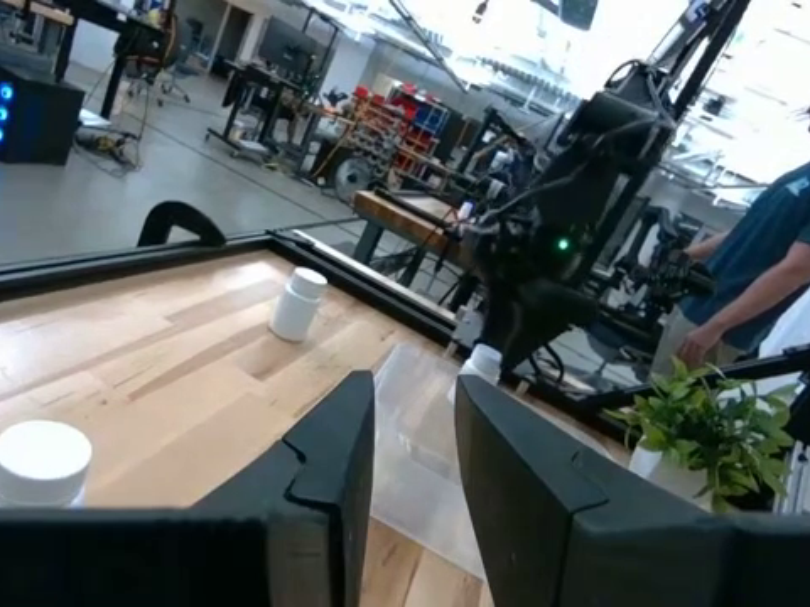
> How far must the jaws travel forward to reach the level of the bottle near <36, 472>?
0.085 meters in the pointing direction.
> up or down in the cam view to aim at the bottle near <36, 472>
Down, in the image.
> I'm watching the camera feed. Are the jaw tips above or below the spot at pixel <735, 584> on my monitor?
In the camera image, the jaw tips are above the spot at pixel <735, 584>.
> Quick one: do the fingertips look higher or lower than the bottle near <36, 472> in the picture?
In the picture, the fingertips appear higher than the bottle near <36, 472>.
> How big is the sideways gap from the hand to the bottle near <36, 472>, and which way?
That's 0.145 meters to the left.
